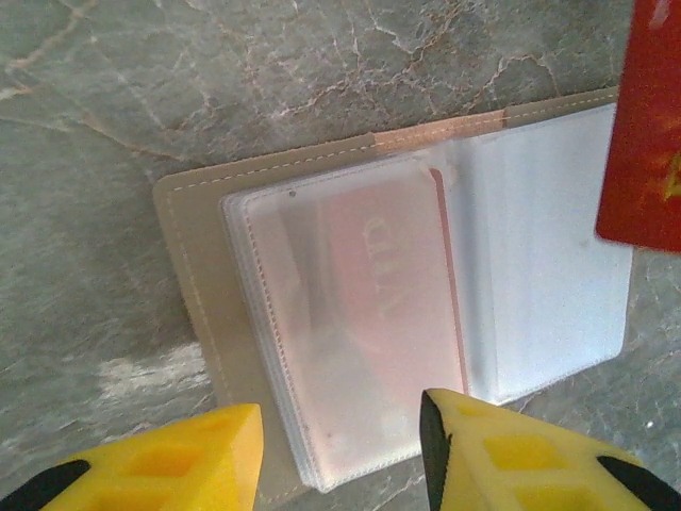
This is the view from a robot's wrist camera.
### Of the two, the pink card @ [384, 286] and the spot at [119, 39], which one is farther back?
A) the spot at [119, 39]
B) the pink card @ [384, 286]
B

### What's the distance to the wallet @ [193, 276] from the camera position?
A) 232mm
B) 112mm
B

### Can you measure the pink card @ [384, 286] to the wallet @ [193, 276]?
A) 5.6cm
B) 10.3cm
A

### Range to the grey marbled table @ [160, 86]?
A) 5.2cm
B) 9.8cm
B

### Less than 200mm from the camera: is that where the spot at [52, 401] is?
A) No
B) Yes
B

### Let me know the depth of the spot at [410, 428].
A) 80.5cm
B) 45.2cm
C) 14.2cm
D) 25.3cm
C

